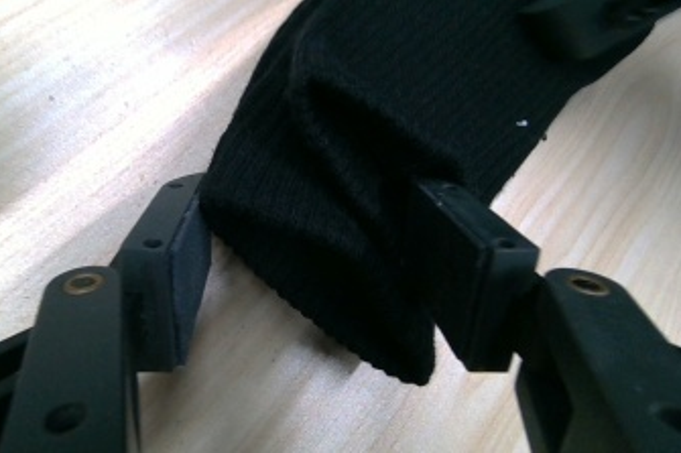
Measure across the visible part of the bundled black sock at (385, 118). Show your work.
Real span ≈ 7.3 cm
Opposite edges: (268, 47), (499, 188)
Span in pixels = √((499 − 268)² + (188 − 47)²) = 271 px
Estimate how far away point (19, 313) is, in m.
0.097
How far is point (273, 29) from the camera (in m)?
0.136
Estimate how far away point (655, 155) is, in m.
0.181
